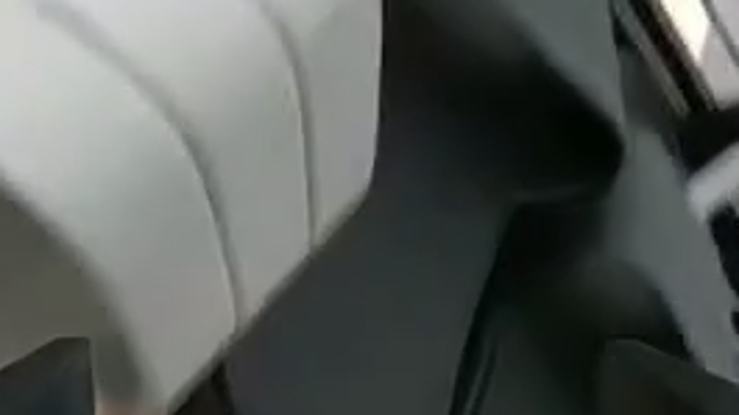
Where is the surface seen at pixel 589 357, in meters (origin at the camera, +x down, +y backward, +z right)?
(0.051, -0.314, 0.073)

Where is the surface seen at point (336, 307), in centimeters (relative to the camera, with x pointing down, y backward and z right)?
(3.0, -26.8, -1.1)

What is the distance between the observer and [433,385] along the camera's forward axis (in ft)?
0.961

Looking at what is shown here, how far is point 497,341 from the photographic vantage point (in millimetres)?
304

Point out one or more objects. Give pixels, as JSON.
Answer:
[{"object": "grey slide", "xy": [68, 45]}, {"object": "black slide", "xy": [455, 271]}]

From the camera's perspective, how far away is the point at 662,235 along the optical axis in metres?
0.307

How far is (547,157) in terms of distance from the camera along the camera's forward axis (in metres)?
0.289

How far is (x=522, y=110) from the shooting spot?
0.280m

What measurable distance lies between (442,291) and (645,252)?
0.210 ft

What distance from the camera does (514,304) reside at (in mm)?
305

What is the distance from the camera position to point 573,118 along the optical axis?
278 millimetres

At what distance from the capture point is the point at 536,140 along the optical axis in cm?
28.6
